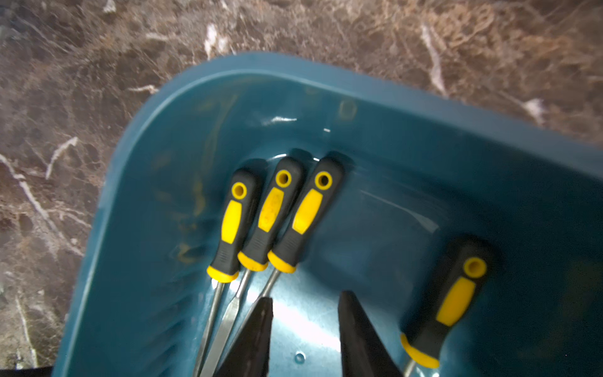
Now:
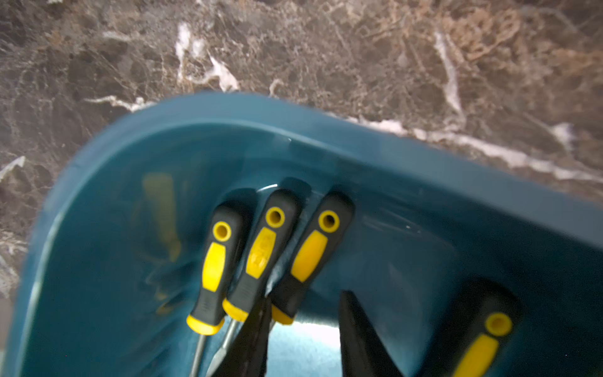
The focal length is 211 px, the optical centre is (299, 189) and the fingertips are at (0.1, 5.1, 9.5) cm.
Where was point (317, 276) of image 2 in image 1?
[314, 230]
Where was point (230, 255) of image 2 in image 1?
[245, 212]
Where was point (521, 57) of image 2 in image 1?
[496, 44]
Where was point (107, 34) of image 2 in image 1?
[149, 35]
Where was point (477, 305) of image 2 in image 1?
[456, 253]
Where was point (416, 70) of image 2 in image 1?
[405, 57]
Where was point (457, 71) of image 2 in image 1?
[440, 57]
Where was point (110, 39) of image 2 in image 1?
[151, 39]
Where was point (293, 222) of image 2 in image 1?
[298, 183]
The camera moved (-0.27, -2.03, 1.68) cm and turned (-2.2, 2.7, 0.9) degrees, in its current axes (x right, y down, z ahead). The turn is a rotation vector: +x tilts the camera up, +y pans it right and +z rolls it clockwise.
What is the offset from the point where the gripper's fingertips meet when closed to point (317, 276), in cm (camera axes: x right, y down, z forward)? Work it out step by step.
Same point in image 1: (314, 230)
Lens distortion: small
Corrected for the turn = (314, 230) rotated by (2.2, -2.7, -0.9) degrees = (305, 221)
Shift in y = 221 - 276 = -55 px
Pixels from centre = 221 - 189 = 32 px
Depth = (focal length · move down - pixels from centre · move ahead) / shift = (211 · (-2.03) - 32 · 1.68) / (-55) = (-428.33 - 53.76) / (-55) = -482.09 / (-55) = 8.8 cm
Right of the camera ≈ 0.8 cm
Down from the camera ≈ 3.4 cm
Offset = (right, down, depth) - fingertips = (0.8, 3.4, 8.8) - (0.1, 5.1, 9.5) = (0.7, -1.7, -0.7) cm
Between the fingers? no
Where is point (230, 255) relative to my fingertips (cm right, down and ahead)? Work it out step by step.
Same point in image 1: (245, 212)
Lens distortion: small
Corrected for the turn = (245, 212) rotated by (2.2, -2.7, -0.9) degrees = (235, 205)
Shift in y = 205 - 255 = -50 px
Pixels from centre = 205 - 189 = 16 px
Depth = (focal length · move down - pixels from centre · move ahead) / shift = (211 · (-2.03) - 16 · 1.68) / (-50) = (-428.33 - 26.88) / (-50) = -455.21 / (-50) = 9.1 cm
Right of the camera = (x - centre x) · depth / focal length = (230 - 299) · 9.1 / 211 = -3.0 cm
Down from the camera = (y - centre y) · depth / focal length = (255 - 189) · 9.1 / 211 = 2.8 cm
Offset = (right, down, depth) - fingertips = (-3.0, 2.8, 9.1) - (0.1, 5.1, 9.5) = (-3.1, -2.3, -0.4) cm
Between the fingers? no
